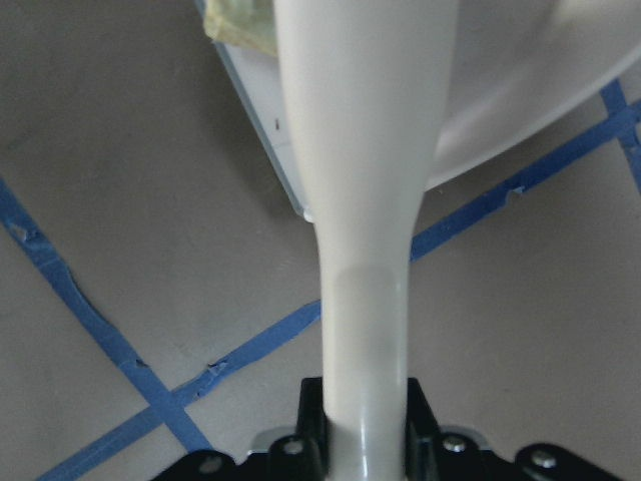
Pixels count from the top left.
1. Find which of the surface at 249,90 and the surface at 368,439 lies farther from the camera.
The surface at 249,90, I'd say.
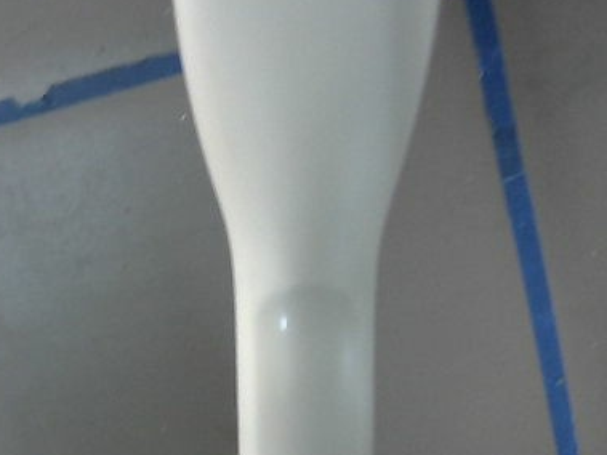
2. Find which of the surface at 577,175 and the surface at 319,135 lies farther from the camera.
The surface at 577,175, I'd say.
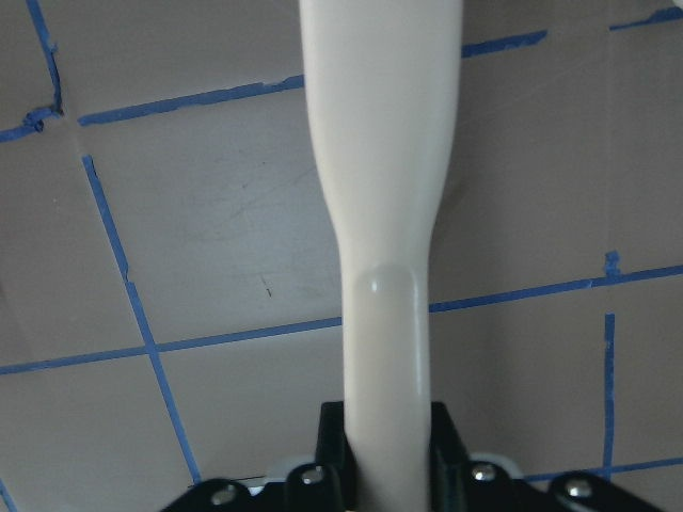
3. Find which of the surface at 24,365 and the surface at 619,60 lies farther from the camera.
The surface at 24,365, I'd say.
